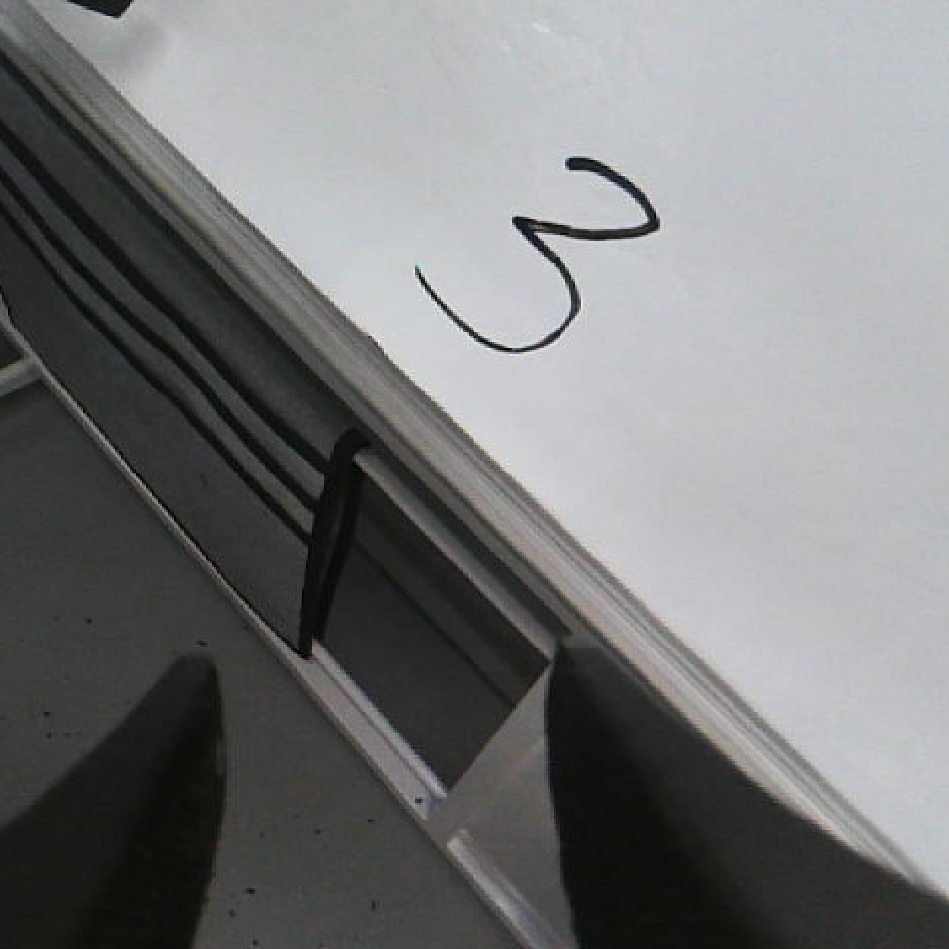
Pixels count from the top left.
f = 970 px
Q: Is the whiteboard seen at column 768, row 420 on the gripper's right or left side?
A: right
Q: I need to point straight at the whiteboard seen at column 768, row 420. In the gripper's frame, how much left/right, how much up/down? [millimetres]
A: right by 114 millimetres, down by 22 millimetres
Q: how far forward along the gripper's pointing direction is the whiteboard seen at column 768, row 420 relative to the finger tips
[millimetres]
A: 175 millimetres
